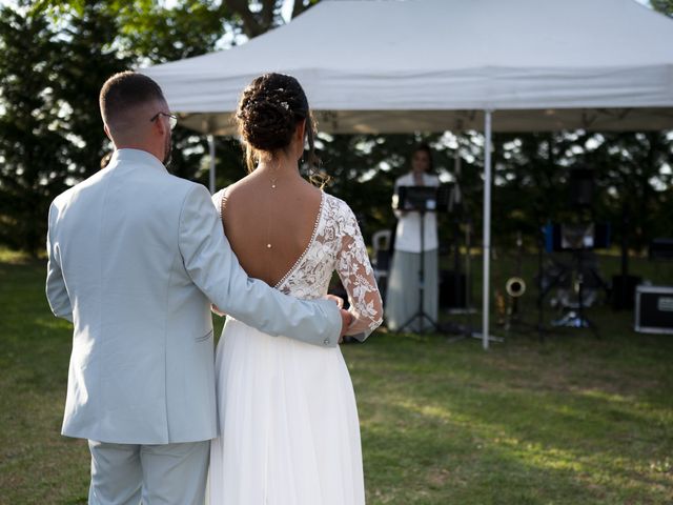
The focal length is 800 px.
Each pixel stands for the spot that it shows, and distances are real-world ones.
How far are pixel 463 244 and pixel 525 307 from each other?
5.89 meters

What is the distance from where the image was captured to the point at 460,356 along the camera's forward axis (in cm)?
685

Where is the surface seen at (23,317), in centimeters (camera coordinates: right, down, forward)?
(-343, 71, 875)

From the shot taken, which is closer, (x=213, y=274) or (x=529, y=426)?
(x=213, y=274)

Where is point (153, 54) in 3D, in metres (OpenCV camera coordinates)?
(-3.60, -3.89, 15.64)

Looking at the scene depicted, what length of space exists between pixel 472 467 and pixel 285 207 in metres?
2.41

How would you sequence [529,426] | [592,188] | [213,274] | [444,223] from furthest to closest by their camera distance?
[444,223] > [592,188] > [529,426] > [213,274]

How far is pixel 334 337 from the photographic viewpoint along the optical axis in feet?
7.63

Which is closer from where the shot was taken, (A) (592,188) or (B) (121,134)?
(B) (121,134)

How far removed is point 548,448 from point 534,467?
0.36 m

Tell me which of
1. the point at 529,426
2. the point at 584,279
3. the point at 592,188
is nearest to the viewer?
the point at 529,426

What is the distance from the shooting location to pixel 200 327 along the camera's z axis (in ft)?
7.29

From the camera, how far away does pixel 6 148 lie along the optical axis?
14492 millimetres

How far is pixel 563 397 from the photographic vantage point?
5.59 meters

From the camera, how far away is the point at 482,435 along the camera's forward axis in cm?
468

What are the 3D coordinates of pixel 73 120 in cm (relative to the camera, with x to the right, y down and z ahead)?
(-491, -246, 1488)

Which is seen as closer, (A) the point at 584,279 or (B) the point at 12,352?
(B) the point at 12,352

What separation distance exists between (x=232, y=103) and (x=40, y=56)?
951cm

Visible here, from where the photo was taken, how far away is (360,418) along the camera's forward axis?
497cm

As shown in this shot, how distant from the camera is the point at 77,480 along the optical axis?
3982 millimetres

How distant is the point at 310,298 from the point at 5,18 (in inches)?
556

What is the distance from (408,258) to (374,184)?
711 cm

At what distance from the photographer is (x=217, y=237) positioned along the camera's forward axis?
6.95 feet
